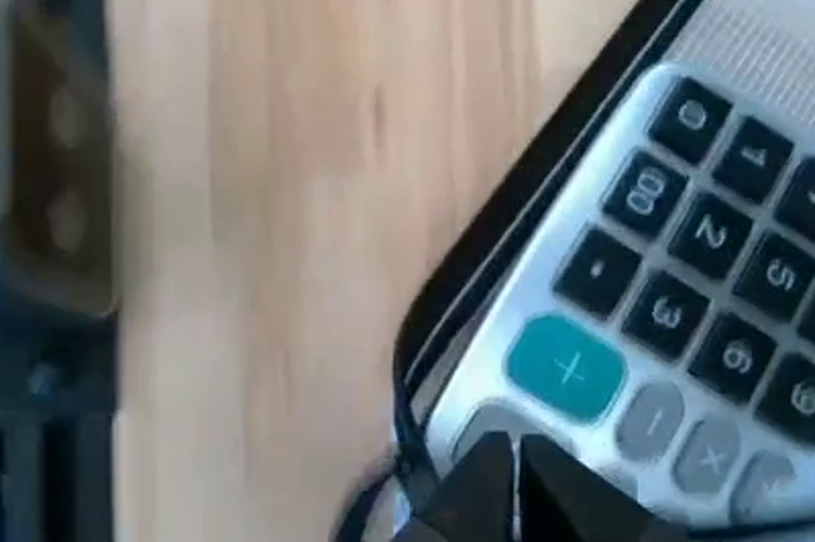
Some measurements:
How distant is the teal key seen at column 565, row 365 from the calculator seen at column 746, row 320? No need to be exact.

4 cm

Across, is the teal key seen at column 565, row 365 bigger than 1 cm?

Yes

